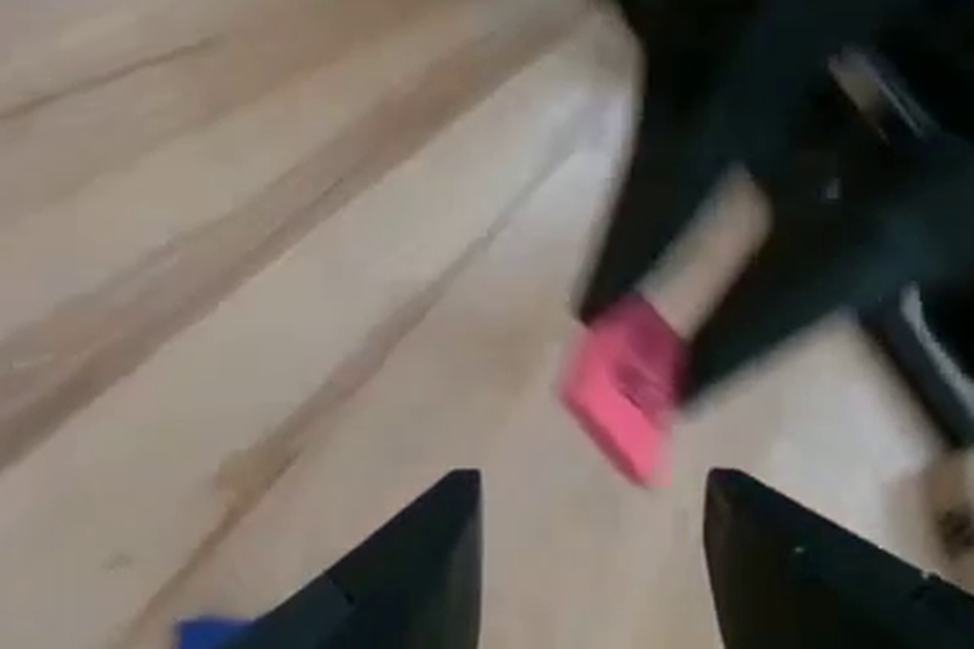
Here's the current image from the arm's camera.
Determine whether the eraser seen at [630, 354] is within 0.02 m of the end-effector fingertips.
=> no
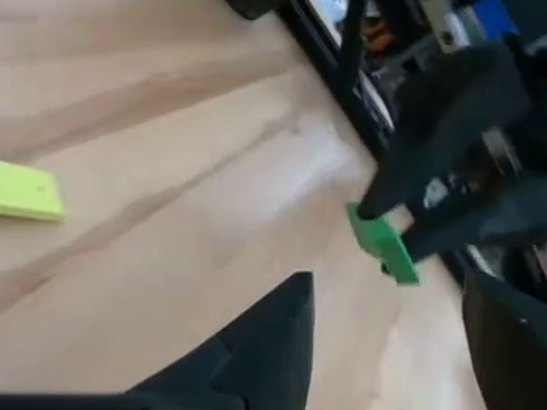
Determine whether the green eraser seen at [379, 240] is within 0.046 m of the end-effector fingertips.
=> no
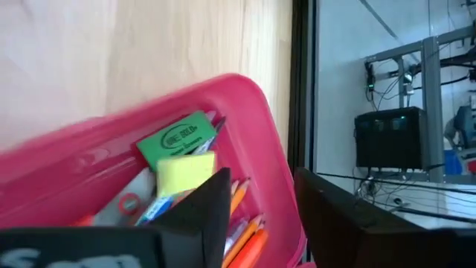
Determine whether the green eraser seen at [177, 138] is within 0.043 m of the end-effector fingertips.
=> no
